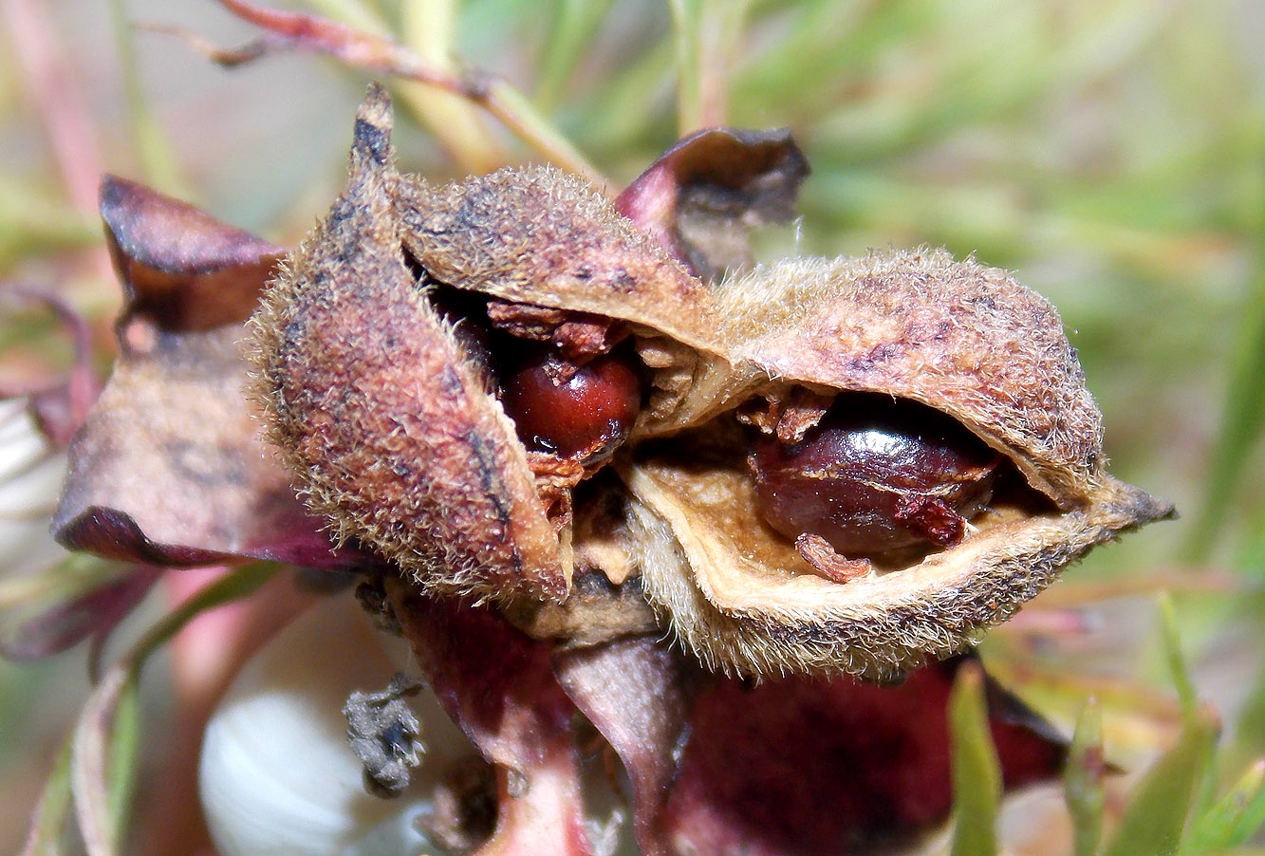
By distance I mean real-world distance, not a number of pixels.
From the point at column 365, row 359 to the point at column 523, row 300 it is 0.6 cm.
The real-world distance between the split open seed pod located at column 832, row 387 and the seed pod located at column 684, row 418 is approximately 0.6 cm.
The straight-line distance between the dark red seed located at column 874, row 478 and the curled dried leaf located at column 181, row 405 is 3.1 cm.
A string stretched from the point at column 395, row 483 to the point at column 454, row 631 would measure 1.0 cm.
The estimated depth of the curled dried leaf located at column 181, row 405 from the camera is 6.7 cm.
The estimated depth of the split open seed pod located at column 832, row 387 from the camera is 5.8 cm.
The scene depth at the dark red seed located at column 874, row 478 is 5.9 cm.
